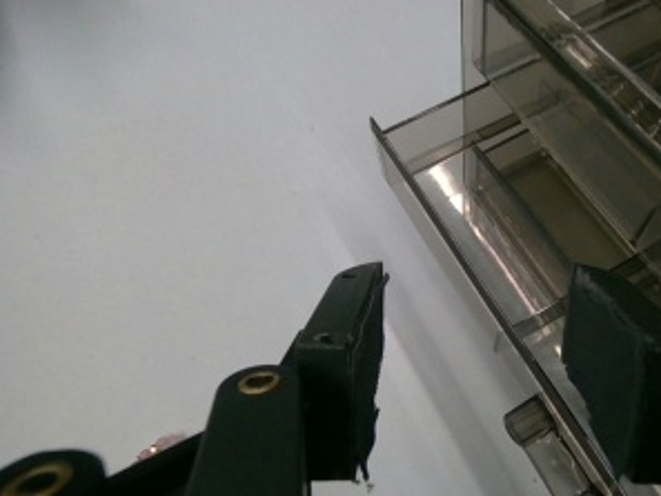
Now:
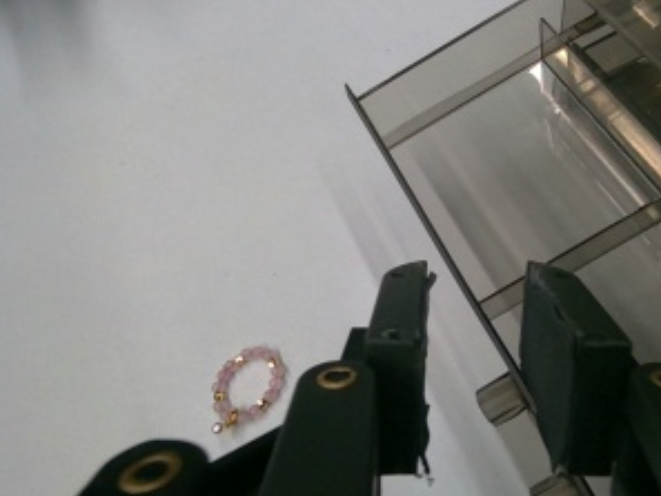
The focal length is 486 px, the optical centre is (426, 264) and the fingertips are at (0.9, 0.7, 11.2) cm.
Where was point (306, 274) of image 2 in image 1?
[227, 358]
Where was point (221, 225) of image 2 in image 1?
[142, 305]
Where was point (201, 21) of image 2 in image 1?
[126, 87]
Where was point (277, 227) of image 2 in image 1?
[199, 309]
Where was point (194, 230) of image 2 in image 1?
[113, 310]
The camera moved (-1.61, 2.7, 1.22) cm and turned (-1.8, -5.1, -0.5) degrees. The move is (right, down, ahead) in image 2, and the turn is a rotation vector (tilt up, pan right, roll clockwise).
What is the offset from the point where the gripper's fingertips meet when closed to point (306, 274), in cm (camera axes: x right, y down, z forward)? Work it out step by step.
Match in image 1: (227, 358)
Lens distortion: small
Corrected for the turn = (227, 358) rotated by (1.8, 5.1, 0.5) degrees = (276, 338)
Disparity in y = 338 - 274 = 64 px
Pixels from centre = 338 - 264 = 74 px
Depth = (focal length * move down - pixels from centre * move ahead) / disparity = (486 * 2.7 - 74 * 1.22) / 64 = (1312.2 - 90.28) / 64 = 1221.92 / 64 = 19.1 cm
Right of the camera = (x - centre x) * depth / focal length = (306 - 426) * 19.1 / 486 = -4.7 cm
Down from the camera = (y - centre y) * depth / focal length = (274 - 264) * 19.1 / 486 = 0.4 cm
Offset = (right, down, depth) - fingertips = (-4.7, 0.4, 19.1) - (0.9, 0.7, 11.2) = (-5.6, -0.3, 7.9) cm
Would closing now pinch that exact spot? no
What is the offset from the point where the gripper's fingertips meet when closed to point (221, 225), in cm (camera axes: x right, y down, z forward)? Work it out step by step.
Match in image 1: (142, 305)
Lens distortion: small
Corrected for the turn = (142, 305) rotated by (1.8, 5.1, 0.5) degrees = (198, 286)
Disparity in y = 286 - 225 = 61 px
Pixels from centre = 286 - 264 = 22 px
Depth = (focal length * move down - pixels from centre * move ahead) / disparity = (486 * 2.7 - 22 * 1.22) / 61 = (1312.2 - 26.84) / 61 = 1285.36 / 61 = 21.1 cm
Right of the camera = (x - centre x) * depth / focal length = (221 - 426) * 21.1 / 486 = -8.9 cm
Down from the camera = (y - centre y) * depth / focal length = (225 - 264) * 21.1 / 486 = -1.7 cm
Offset = (right, down, depth) - fingertips = (-8.9, -1.7, 21.1) - (0.9, 0.7, 11.2) = (-9.8, -2.4, 9.9) cm
Would closing now pinch that exact spot? no
